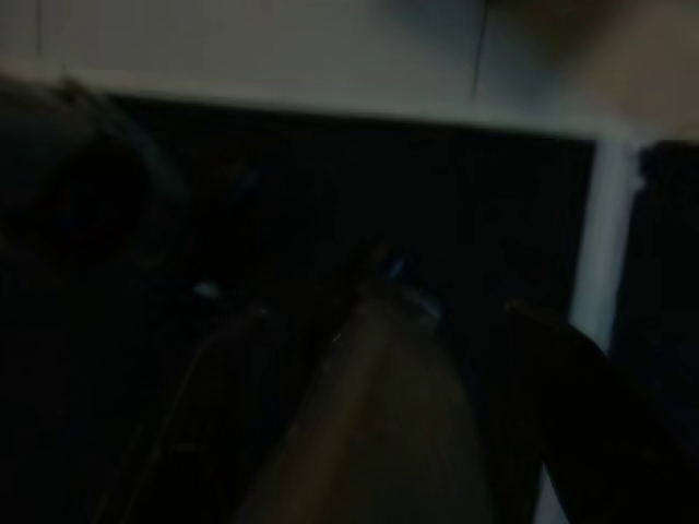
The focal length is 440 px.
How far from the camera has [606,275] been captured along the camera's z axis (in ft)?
1.984

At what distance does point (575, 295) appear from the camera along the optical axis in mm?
608

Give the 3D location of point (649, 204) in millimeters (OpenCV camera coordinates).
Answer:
(416, -72, 611)

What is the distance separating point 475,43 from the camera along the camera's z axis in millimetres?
636

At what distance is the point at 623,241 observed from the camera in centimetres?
60.8

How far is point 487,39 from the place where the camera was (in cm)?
63.7

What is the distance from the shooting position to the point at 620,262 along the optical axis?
1.990 feet

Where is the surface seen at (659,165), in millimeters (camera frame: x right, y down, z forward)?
(433, -128, 616)

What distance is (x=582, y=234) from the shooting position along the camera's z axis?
61.1 centimetres

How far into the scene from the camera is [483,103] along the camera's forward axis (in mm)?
632

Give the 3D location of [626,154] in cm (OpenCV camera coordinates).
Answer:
(39.2, -14.5, 62.3)

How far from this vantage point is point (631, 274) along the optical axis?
0.604 metres
